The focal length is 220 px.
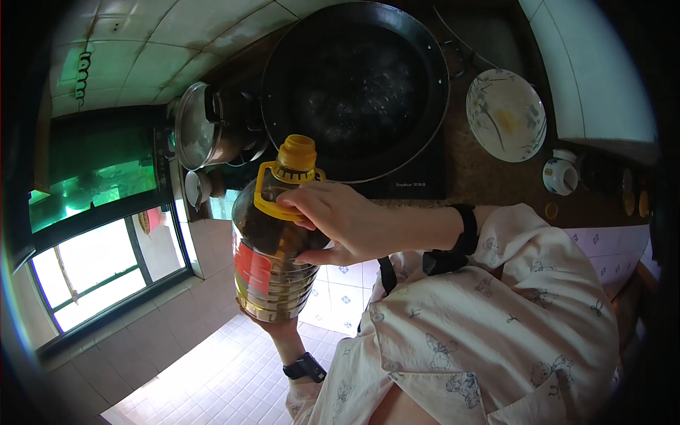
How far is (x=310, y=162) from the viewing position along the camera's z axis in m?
0.26

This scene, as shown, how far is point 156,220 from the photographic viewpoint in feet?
4.43

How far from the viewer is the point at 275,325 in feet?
1.27

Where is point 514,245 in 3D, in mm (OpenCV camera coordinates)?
(220, 42, 194)

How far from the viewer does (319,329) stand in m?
1.77

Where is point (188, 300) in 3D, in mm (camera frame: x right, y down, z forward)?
(-675, 416, 775)

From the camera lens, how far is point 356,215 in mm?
215

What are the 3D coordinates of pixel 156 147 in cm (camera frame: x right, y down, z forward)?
(-81.4, -28.7, 71.4)

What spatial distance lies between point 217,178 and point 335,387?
0.84 m

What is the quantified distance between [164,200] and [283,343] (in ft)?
2.81

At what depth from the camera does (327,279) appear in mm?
1657

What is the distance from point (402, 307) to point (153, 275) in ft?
7.11

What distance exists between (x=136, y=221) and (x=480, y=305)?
2196 millimetres

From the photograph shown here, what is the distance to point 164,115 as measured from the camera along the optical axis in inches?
27.08

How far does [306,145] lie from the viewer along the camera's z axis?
25.4 cm

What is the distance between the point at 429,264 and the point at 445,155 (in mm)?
281

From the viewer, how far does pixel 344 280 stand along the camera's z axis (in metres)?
1.61

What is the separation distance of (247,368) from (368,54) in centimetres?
204.5
